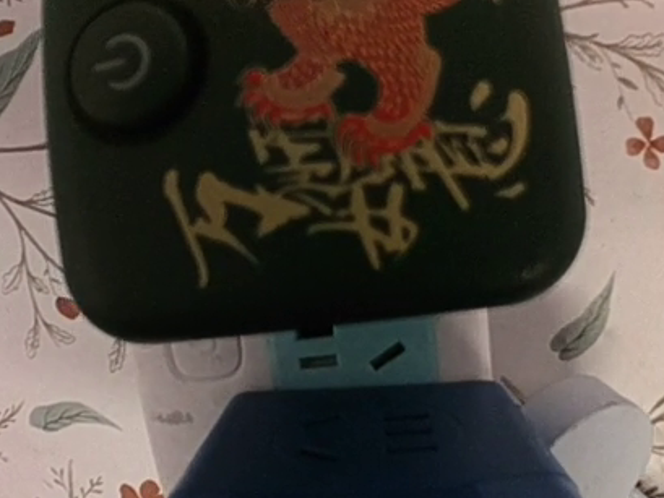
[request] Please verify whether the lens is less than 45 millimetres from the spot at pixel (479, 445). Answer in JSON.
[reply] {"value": false}
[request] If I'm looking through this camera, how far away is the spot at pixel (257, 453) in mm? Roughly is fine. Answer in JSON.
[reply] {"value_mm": 82}
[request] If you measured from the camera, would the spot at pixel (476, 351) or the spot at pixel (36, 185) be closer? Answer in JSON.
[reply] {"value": "spot at pixel (476, 351)"}
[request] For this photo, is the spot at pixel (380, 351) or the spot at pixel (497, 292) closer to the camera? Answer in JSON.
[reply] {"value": "spot at pixel (497, 292)"}
